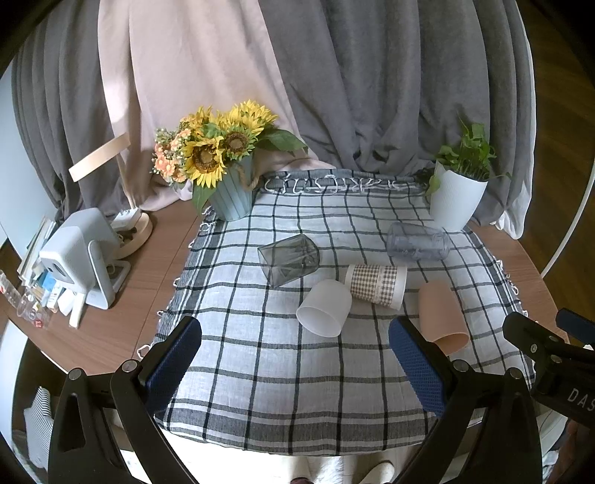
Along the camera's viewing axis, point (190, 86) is 40.1 centimeters out.
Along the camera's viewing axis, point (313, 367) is 28.8 centimeters out.
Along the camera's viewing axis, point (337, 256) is 43.8 centimeters out.
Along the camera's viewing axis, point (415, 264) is 40.9 centimeters out.
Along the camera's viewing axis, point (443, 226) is 48.2 centimeters out.
